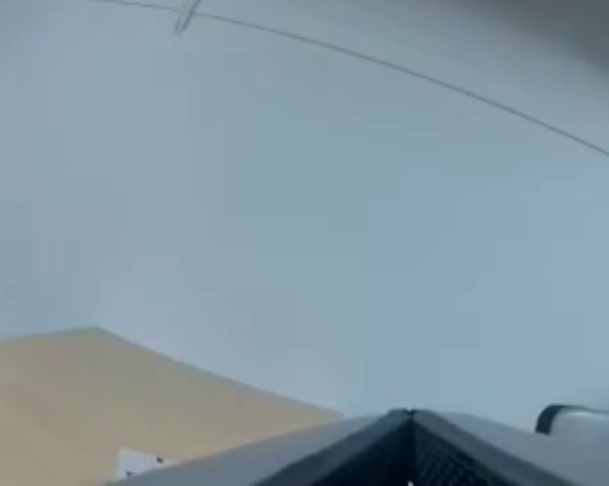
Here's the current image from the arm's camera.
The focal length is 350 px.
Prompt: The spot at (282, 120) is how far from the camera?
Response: 133 cm

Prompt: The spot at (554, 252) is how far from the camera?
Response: 115 cm

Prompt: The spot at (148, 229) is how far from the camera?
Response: 134 cm

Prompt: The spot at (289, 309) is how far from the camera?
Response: 125 cm

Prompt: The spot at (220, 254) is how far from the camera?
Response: 129 cm

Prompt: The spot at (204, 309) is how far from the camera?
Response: 128 cm

